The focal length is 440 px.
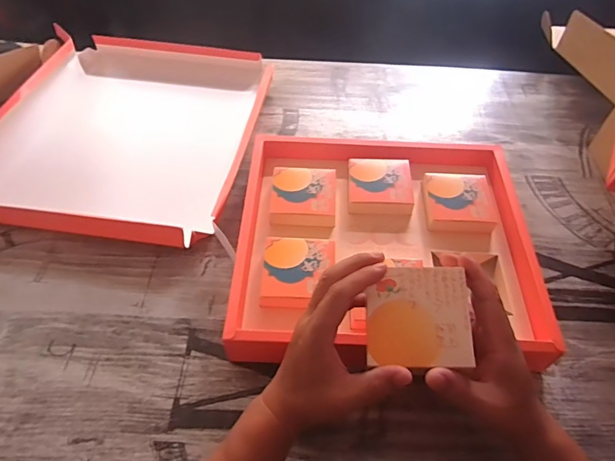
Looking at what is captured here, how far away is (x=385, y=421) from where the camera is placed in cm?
46.6

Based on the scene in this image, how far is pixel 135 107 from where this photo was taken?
30.70 inches

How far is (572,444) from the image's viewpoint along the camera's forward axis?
363 mm

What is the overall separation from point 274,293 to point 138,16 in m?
1.73

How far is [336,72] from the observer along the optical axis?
85.6 centimetres

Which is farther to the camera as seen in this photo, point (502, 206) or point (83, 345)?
point (502, 206)

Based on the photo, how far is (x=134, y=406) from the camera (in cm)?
47.7

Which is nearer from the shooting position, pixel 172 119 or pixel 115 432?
pixel 115 432

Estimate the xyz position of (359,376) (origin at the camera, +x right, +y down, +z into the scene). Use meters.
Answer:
(0.042, 0.117, 0.352)

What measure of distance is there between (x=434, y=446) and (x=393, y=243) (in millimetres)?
241

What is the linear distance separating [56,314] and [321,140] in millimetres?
416

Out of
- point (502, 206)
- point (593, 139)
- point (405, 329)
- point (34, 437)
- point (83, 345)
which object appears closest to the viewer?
point (405, 329)

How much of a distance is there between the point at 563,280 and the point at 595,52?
0.39m

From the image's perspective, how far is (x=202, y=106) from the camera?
2.601ft

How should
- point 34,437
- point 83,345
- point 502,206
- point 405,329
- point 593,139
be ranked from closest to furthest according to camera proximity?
1. point 405,329
2. point 34,437
3. point 83,345
4. point 502,206
5. point 593,139

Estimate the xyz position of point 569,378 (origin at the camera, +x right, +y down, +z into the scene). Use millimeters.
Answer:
(302, 170, 496)

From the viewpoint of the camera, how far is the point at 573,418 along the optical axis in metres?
0.47

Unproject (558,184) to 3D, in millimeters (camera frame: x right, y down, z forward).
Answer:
(395, -72, 683)

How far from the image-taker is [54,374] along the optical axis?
1.634ft

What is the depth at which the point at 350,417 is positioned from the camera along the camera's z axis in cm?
46.9

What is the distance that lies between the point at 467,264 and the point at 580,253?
32.8cm

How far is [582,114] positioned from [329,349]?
0.74 meters
